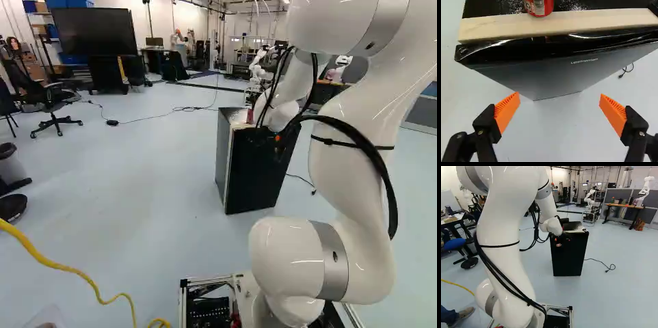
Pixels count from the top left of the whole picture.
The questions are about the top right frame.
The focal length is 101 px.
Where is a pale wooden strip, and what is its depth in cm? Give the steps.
Location: (590, 21)
Opposite edges: (458, 31), (653, 13)
Apparent size = sqrt((653 - 458)^2 + (31 - 13)^2) = 196 px
Actual size: about 42.6 cm
Distance = focal length * actual size / apparent size = 101 * 42.6 / 196 = 22.0 cm
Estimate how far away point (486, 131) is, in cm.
10.4
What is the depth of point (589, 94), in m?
0.994
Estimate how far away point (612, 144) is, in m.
0.870
